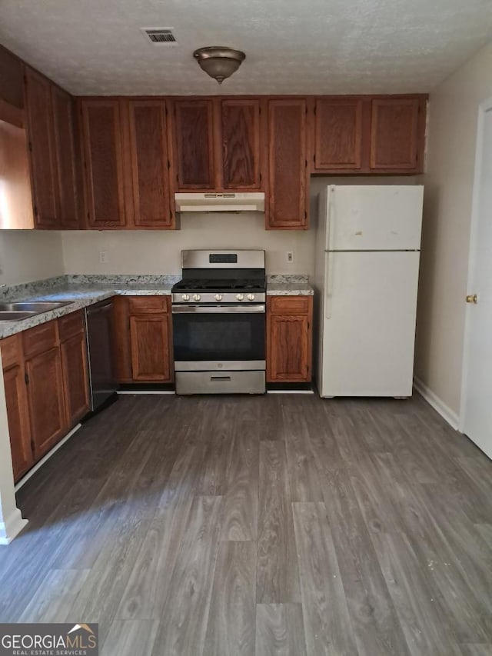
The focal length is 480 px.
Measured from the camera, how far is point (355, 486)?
255 cm

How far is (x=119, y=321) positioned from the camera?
397 centimetres

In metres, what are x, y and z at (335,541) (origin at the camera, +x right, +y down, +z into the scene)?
(0.39, 0.93, 2.10)

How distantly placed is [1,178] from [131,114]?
4.05 ft

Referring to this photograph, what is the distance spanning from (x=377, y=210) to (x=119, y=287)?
2.23 meters

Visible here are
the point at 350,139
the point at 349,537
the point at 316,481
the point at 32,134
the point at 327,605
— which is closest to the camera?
the point at 327,605

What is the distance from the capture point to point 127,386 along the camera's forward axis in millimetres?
4145

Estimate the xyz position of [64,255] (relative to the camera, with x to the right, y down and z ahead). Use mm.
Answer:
(-1675, -666, 4434)

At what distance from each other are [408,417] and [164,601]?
2.30 m

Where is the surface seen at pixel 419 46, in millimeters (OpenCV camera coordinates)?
(1013, -1644, 2812)

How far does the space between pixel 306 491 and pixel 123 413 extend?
1.73 metres

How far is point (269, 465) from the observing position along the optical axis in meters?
2.80

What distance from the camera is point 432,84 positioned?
3.54 m

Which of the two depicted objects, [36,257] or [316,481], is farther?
[36,257]

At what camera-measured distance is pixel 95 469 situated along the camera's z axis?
279 cm

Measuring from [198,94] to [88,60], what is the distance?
40.0 inches

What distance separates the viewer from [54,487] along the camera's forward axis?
2590 mm

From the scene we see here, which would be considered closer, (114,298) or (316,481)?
(316,481)

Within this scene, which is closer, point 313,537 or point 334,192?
point 313,537

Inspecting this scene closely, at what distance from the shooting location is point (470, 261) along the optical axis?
3.01m

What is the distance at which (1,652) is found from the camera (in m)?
1.57

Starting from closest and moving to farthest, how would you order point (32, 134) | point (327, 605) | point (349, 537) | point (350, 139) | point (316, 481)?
point (327, 605) < point (349, 537) < point (316, 481) < point (32, 134) < point (350, 139)

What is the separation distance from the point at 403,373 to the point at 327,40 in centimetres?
237
